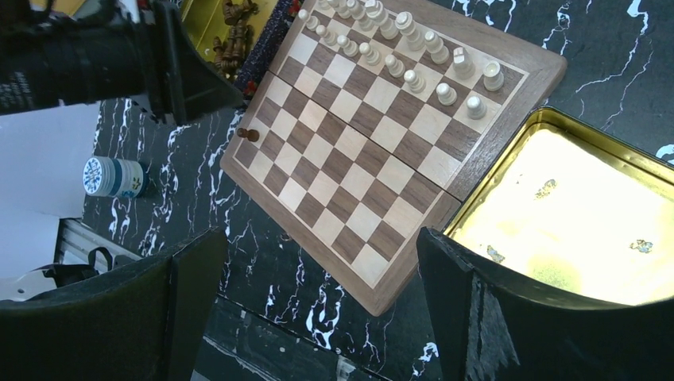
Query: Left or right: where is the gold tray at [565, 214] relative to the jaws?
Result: Right.
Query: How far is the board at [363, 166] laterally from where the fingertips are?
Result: 4 centimetres right.
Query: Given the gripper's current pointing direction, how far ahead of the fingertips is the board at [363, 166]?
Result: 17 centimetres.
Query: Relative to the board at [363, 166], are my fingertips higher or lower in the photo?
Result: Lower.
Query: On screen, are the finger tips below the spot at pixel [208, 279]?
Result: No.
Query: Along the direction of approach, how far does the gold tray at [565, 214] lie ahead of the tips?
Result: 9 centimetres.
